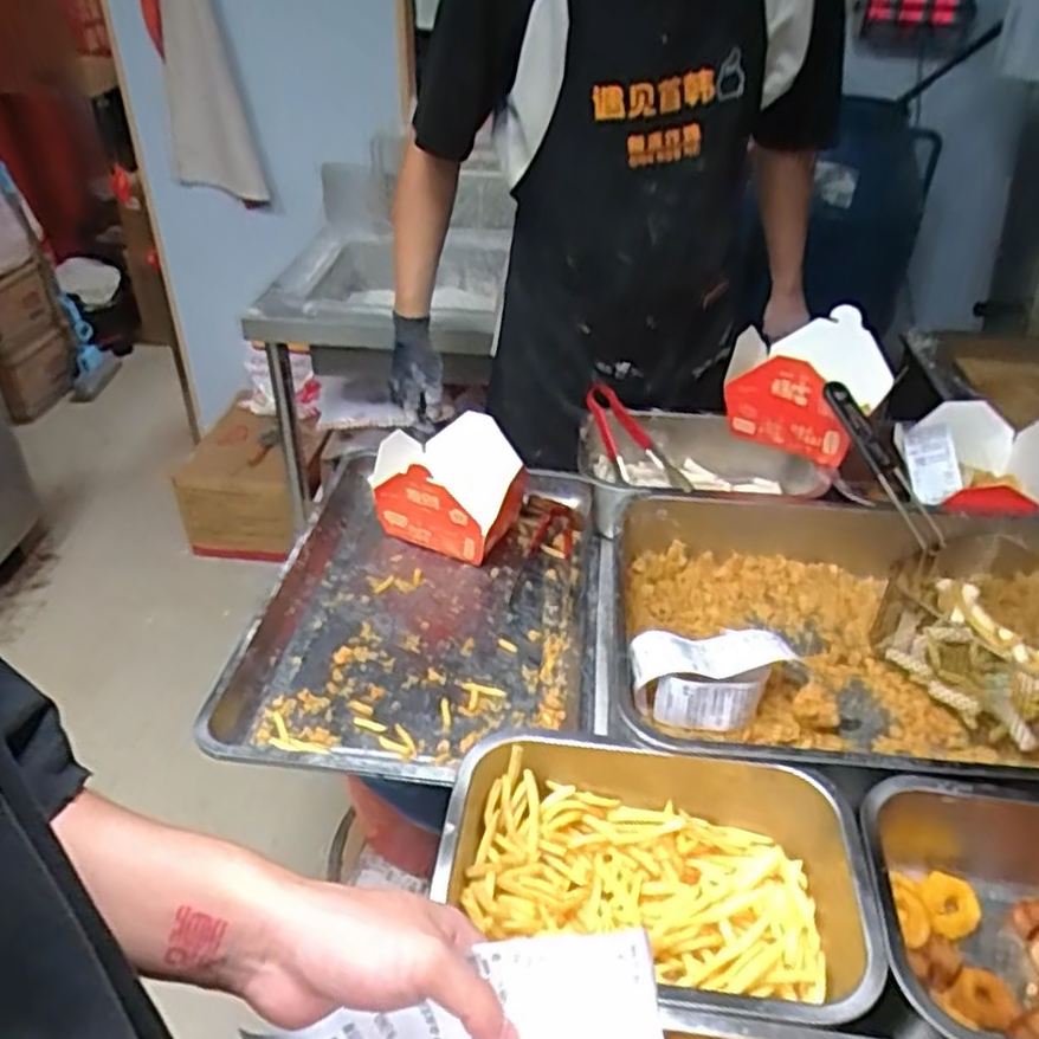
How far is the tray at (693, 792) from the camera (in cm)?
65.1
